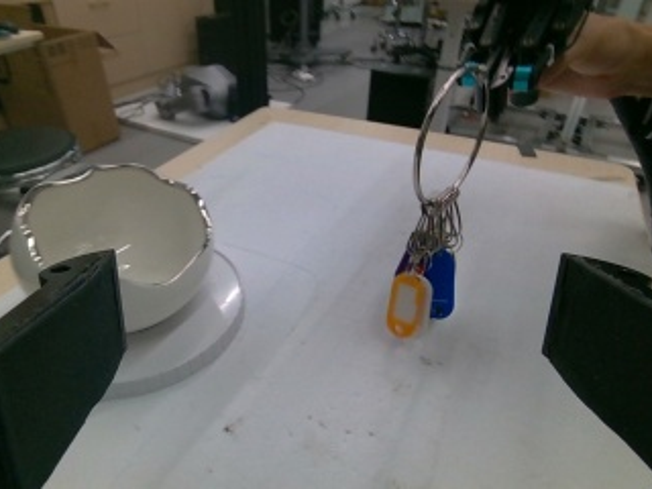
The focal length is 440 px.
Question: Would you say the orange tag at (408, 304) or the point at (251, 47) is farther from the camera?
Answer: The point at (251, 47).

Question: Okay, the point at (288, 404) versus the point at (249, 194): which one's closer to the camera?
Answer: The point at (288, 404).

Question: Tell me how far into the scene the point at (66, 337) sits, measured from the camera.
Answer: 6.5 cm.

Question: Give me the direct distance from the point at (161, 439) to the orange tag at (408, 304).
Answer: 18.9 cm.

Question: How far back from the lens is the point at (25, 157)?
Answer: 102.9 cm.

